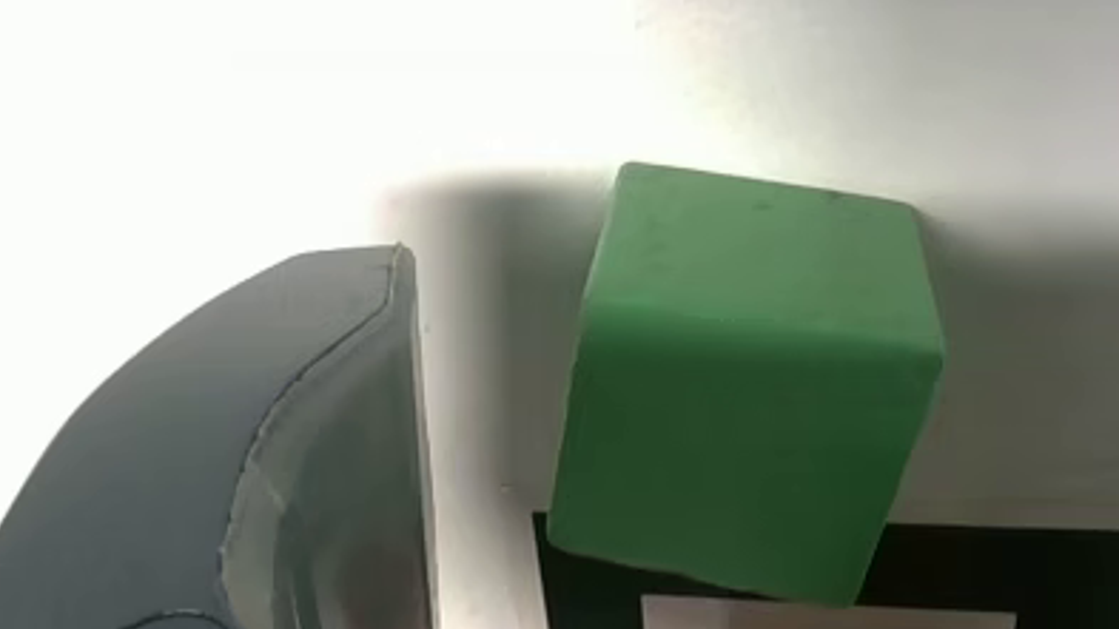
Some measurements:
### Camera distance of the green cube? Answer in millimetres. Format: JSON
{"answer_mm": 126}

### Could you tell me whether the green cube would fit into a gap 60 mm wide? Format: JSON
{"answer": true}

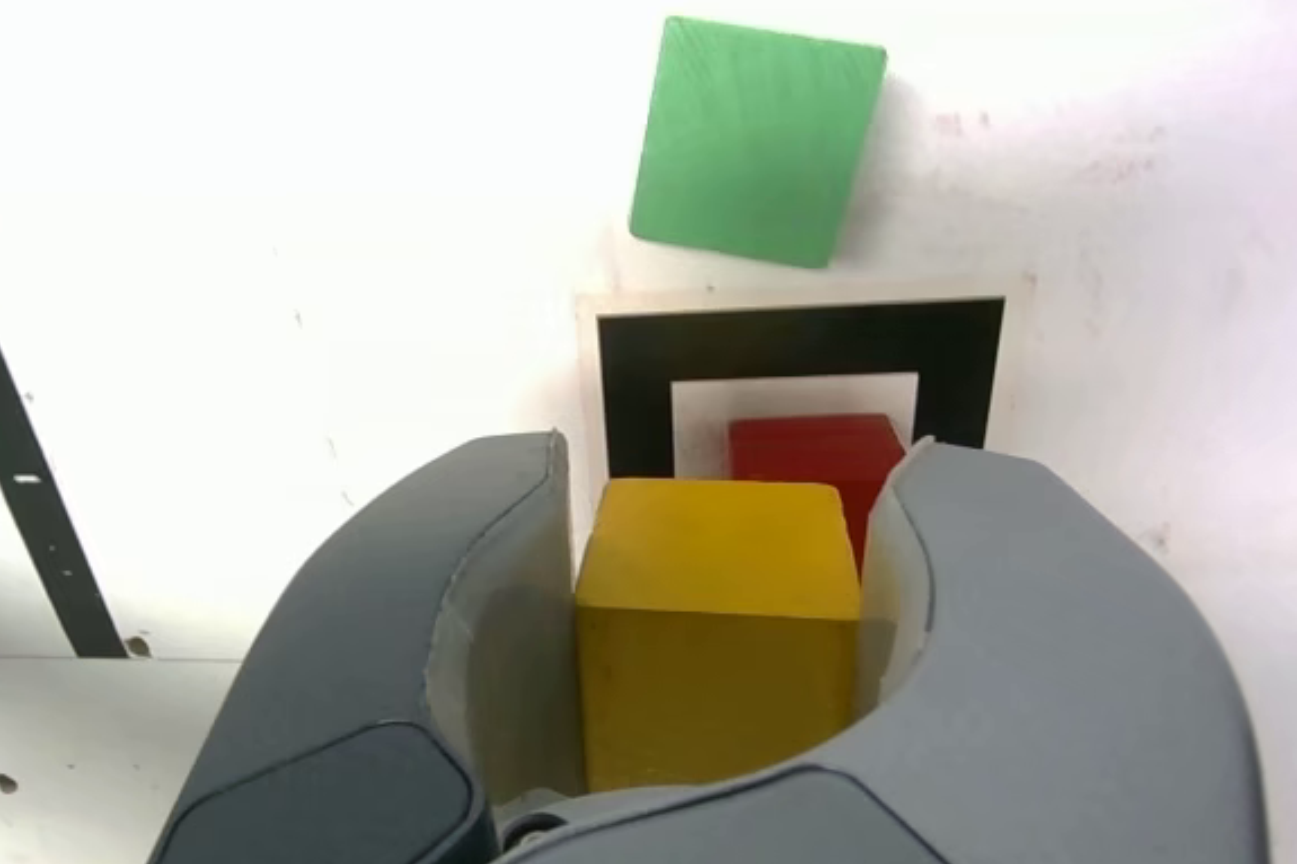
### Camera distance of the yellow cube @ (x=713, y=673)? Answer in millimetres. Format: JSON
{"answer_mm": 122}

